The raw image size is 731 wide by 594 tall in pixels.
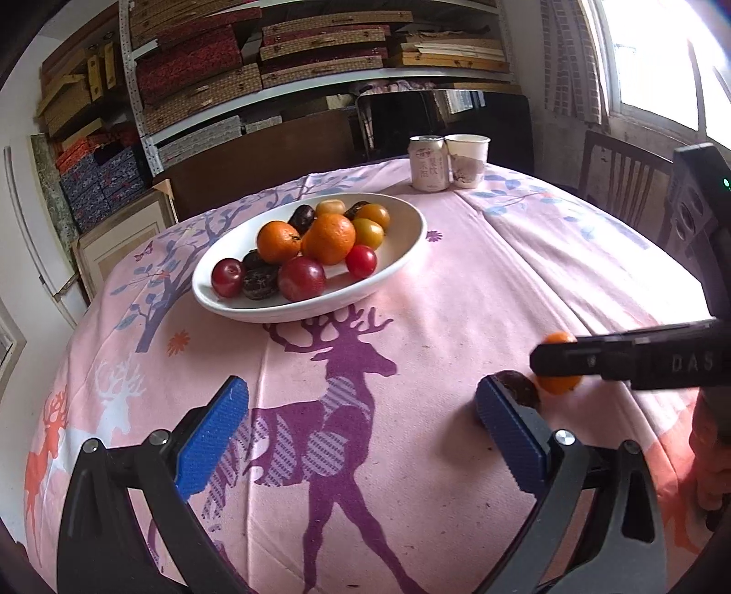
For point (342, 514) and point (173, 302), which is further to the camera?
point (173, 302)

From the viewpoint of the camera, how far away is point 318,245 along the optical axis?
0.228m

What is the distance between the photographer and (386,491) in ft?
0.401

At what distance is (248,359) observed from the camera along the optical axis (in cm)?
20.9

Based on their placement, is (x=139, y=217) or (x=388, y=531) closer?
(x=388, y=531)

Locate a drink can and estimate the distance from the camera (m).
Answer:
(428,165), 0.392 m

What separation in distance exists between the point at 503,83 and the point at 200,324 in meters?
1.711

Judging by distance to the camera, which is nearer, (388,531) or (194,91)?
(388,531)

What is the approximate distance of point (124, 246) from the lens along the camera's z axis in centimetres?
90.6

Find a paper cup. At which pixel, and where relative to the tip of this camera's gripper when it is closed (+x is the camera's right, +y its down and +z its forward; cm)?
(468, 160), offset (16.7, -25.3, 24.7)

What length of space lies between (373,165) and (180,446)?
63.4 centimetres

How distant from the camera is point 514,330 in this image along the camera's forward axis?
0.618ft

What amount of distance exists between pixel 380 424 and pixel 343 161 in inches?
45.77

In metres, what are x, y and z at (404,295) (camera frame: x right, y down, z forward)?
(0.037, -0.005, 0.239)

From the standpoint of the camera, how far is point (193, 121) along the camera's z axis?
832 millimetres

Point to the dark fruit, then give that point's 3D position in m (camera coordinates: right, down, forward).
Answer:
[519,389], at (0.087, 0.048, 0.132)

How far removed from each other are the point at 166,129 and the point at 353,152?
83.7 cm

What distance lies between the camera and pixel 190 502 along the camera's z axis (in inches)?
4.64

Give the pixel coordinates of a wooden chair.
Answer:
[626,183]

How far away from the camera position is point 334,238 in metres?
0.226

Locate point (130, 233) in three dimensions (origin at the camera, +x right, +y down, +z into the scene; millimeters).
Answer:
(-1015, -295, 898)

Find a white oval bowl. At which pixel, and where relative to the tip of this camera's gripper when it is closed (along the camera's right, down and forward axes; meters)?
[342,294], offset (-0.013, -0.039, 0.063)
